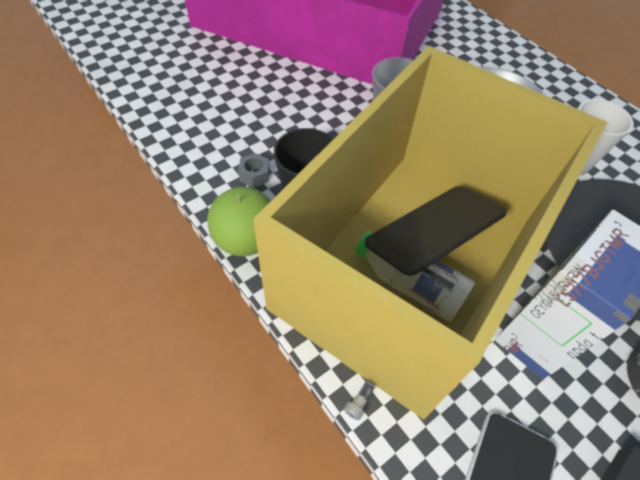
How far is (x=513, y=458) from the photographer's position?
0.431 metres

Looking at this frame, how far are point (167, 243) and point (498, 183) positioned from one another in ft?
3.279

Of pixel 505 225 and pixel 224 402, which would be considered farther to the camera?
pixel 224 402

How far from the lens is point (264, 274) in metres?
0.444

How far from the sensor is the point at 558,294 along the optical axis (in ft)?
1.290

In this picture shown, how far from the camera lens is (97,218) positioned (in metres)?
1.360

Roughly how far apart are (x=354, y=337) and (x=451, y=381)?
94 millimetres

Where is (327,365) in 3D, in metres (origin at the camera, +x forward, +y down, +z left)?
(0.482, 0.131, -0.008)

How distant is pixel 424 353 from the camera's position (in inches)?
13.94

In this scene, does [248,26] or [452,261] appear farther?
[248,26]

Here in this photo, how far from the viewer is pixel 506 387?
0.476 meters

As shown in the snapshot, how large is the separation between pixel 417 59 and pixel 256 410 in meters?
0.866

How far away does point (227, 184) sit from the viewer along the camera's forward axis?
0.612m

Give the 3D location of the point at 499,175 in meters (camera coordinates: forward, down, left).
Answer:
(0.565, -0.079, -0.220)

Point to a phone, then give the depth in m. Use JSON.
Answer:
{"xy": [434, 229], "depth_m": 0.505}

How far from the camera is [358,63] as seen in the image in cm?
71.7

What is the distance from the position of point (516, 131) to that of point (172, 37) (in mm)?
590

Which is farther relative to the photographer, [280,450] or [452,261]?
[280,450]

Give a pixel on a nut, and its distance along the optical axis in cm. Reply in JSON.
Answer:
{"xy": [254, 164], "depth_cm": 62.2}
